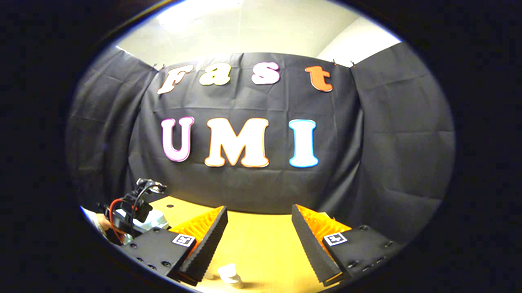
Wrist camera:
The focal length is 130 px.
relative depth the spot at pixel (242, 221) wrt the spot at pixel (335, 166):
-0.13 meters
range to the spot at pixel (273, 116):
0.78 meters
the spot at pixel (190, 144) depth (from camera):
0.73 meters
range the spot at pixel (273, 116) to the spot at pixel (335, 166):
0.55 meters
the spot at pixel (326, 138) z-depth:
0.77 meters
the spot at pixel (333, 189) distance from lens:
0.78 meters
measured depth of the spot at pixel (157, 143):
0.73 meters
